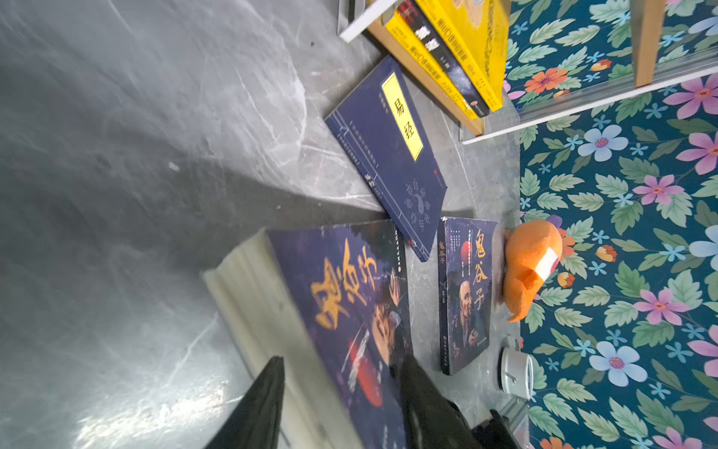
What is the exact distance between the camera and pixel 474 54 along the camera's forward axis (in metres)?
0.271

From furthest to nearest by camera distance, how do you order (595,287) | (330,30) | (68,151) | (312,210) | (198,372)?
(595,287), (330,30), (312,210), (198,372), (68,151)

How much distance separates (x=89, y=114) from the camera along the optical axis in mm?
124

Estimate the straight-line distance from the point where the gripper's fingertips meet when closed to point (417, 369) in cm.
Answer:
2.8

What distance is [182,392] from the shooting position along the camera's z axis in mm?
146

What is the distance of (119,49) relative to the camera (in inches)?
5.21

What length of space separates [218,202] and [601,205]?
0.878 metres

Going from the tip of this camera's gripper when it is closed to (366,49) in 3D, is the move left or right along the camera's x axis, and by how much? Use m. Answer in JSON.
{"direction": "right", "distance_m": 0.025}

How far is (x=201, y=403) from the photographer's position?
0.501ft

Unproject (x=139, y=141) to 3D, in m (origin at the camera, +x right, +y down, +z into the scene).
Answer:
(-0.112, -0.044, 0.137)

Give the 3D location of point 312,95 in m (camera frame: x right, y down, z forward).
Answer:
(-0.028, -0.107, 0.219)

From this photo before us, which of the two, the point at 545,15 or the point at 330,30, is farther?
the point at 545,15

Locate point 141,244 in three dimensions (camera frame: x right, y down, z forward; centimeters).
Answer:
(-11.0, 0.9, 13.6)

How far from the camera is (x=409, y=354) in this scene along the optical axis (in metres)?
0.282

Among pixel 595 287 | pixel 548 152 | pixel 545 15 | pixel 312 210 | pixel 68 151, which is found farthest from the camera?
pixel 548 152

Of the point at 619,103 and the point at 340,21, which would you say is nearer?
the point at 340,21

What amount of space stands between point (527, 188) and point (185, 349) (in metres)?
0.907

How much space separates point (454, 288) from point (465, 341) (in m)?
0.083

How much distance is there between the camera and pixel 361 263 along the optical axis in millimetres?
211

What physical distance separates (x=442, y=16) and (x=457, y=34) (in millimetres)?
28

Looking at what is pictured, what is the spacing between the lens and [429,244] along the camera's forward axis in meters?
0.301

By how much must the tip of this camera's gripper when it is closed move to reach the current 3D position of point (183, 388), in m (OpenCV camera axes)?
(-0.093, 0.037, 0.052)

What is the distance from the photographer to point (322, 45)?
228mm

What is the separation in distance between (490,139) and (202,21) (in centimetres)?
57.0

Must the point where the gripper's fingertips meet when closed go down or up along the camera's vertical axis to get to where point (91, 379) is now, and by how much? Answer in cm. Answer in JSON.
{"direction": "down", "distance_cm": 1.8}

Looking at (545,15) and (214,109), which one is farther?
(545,15)

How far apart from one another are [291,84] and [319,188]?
0.081 metres
